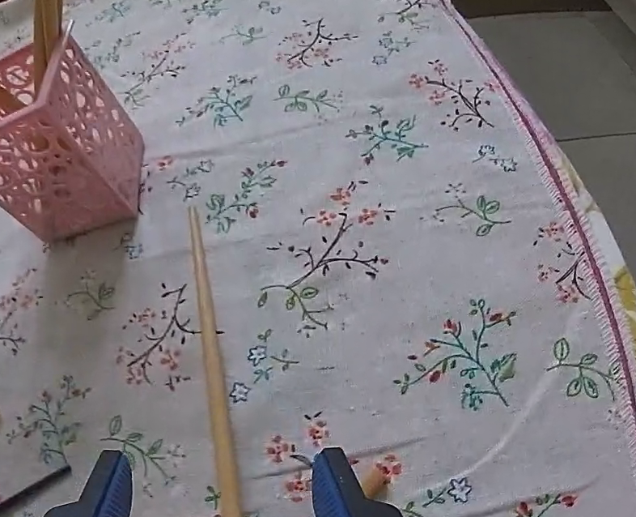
Question: Locate a long wooden chopstick with one point.
Answer: (214,349)

Question: What depth would a depth sensor at the camera report for the pink perforated holder? A rough figure will do.
Answer: 8 inches.

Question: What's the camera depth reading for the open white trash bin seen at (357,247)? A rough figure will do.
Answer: This photo doesn't show any open white trash bin.

Question: How far off is the floral tablecloth seen at (383,171) from whoever took this picture? A rough figure will do.
Answer: 10 inches.

